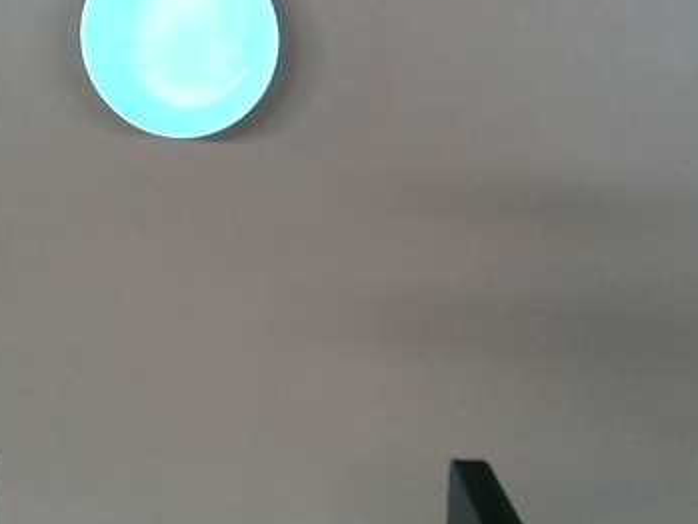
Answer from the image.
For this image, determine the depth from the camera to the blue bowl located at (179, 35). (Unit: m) 0.485 m
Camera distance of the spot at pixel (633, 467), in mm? 610 mm
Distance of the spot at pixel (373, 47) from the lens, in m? 0.501 m
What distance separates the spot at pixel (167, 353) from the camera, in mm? 558 mm
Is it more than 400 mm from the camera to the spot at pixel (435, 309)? yep
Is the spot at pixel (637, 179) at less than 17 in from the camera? nope
